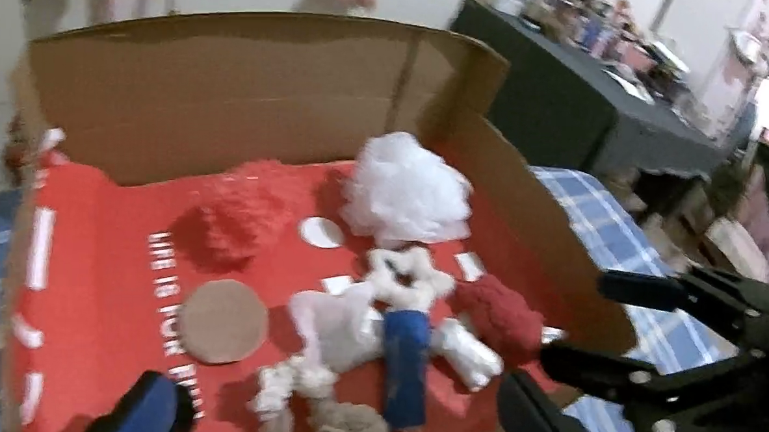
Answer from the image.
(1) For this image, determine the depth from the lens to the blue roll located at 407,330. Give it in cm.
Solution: 23.7 centimetres
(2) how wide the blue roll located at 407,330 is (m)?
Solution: 0.024 metres
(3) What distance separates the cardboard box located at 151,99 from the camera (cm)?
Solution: 24.1 centimetres
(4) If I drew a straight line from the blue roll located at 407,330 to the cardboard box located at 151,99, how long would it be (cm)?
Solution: 23.2 centimetres
